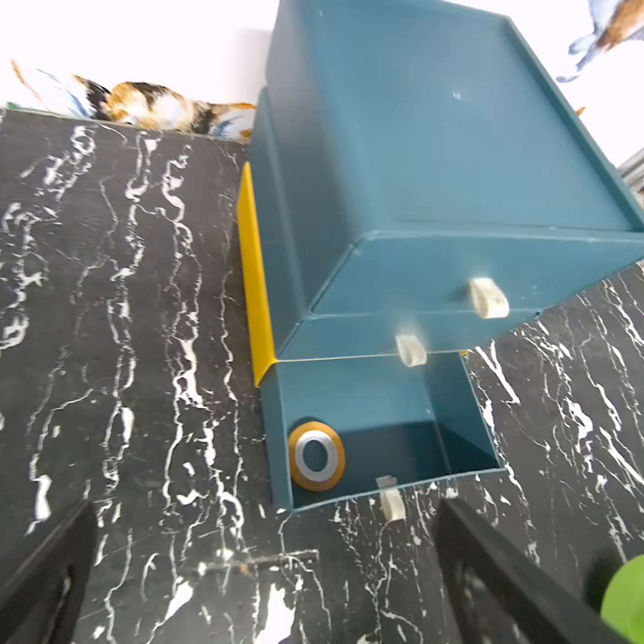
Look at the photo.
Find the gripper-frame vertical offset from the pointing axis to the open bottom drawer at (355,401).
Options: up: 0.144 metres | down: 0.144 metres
down: 0.144 metres
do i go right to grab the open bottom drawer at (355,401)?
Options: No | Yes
Yes
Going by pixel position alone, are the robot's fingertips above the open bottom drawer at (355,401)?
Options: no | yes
no
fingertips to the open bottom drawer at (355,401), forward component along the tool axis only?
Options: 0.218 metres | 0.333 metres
0.218 metres
